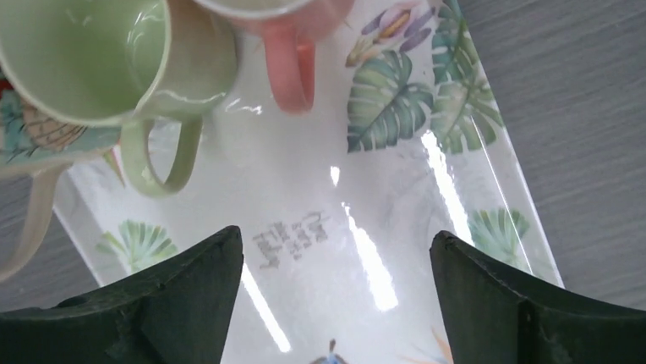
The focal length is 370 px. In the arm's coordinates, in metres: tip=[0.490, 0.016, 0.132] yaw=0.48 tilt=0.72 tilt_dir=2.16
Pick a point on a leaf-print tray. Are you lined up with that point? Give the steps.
Leaf-print tray: at (341, 183)
Where the gripper would land, going straight down: (353, 196)
Offset right in the image ~ -0.008 m
Offset up in the image ~ 0.009 m
Image right, in the arm's axes = (cos(yaw), sin(yaw)) = (cos(0.48), sin(0.48)) = (0.887, 0.462)
Image up, in the arm's axes = (-sin(yaw), cos(yaw)) = (-0.462, 0.887)
Move = offset right * image right + offset up * image up = -0.008 * (0.887, 0.462) + 0.009 * (-0.462, 0.887) = (-0.011, 0.004) m
New position = tip + move = (0.490, 0.016) + (-0.011, 0.004) = (0.479, 0.020) m
Distance to move = sqrt((-0.011)**2 + 0.004**2) = 0.012 m
Lined up (within 0.02 m)? 0.012 < 0.02, so yes
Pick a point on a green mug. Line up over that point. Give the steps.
Green mug: at (114, 53)
Where the gripper would land, going straight down: (353, 196)
Offset right in the image ~ -0.148 m
Offset up in the image ~ 0.093 m
Image right, in the arm's axes = (cos(yaw), sin(yaw)) = (cos(0.48), sin(0.48)) = (0.887, 0.462)
Image up, in the arm's axes = (-sin(yaw), cos(yaw)) = (-0.462, 0.887)
Move = offset right * image right + offset up * image up = -0.148 * (0.887, 0.462) + 0.093 * (-0.462, 0.887) = (-0.174, 0.014) m
New position = tip + move = (0.490, 0.016) + (-0.174, 0.014) = (0.316, 0.030) m
Distance to move = sqrt((-0.174)**2 + 0.014**2) = 0.175 m
Lined up already (within 0.02 m)? 0.175 >= 0.02, so no
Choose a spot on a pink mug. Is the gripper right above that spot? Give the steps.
Pink mug: at (291, 15)
Where the gripper would land, going straight down: (353, 196)
Offset right in the image ~ -0.017 m
Offset up in the image ~ 0.088 m
Image right, in the arm's axes = (cos(yaw), sin(yaw)) = (cos(0.48), sin(0.48)) = (0.887, 0.462)
Image up, in the arm's axes = (-sin(yaw), cos(yaw)) = (-0.462, 0.887)
Move = offset right * image right + offset up * image up = -0.017 * (0.887, 0.462) + 0.088 * (-0.462, 0.887) = (-0.056, 0.070) m
New position = tip + move = (0.490, 0.016) + (-0.056, 0.070) = (0.434, 0.086) m
Distance to move = sqrt((-0.056)**2 + 0.070**2) = 0.090 m
Lined up (within 0.02 m)? 0.090 >= 0.02, so no
